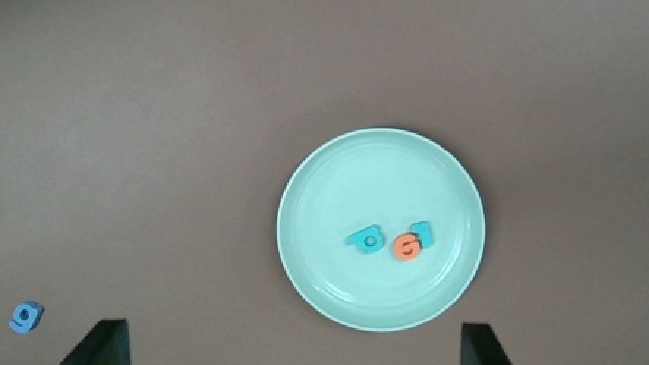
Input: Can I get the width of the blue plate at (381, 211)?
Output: 19.9 cm
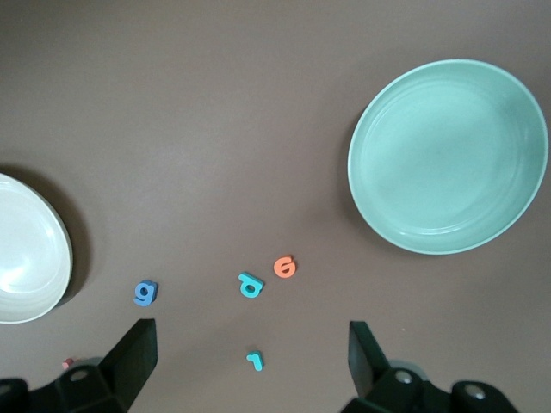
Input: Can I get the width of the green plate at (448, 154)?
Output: 19.9 cm
